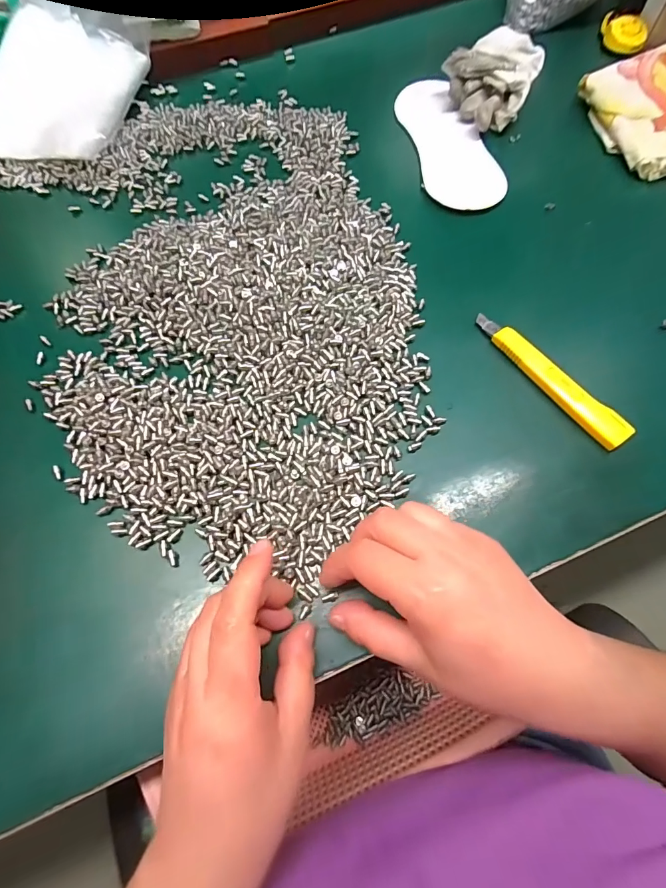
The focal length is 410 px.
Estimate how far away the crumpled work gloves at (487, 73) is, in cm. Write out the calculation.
Edges: (511, 28), (462, 121)
Actual size across the line of sight ≈ 10.5 cm
Size in pixels = √((511 - 462)² + (121 - 28)²) = 105 px
Depth = focal length · actual size / size in pixels = 410 · 10.5 / 105 = 41.0 cm
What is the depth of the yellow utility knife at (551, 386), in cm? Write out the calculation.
Edges: (479, 313), (625, 443)
Actual size across the line of sight ≈ 14.0 cm
Size in pixels = √((625 - 479)² + (443 - 313)²) = 195 px
Depth = focal length · actual size / size in pixels = 410 · 14.0 / 195 = 29.4 cm
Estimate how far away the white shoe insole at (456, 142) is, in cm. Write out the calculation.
Edges: (407, 85), (485, 210)
Actual size across the line of sight ≈ 14.5 cm
Size in pixels = √((485 - 407)² + (210 - 85)²) = 147 px
Depth = focal length · actual size / size in pixels = 410 · 14.5 / 147 = 40.4 cm
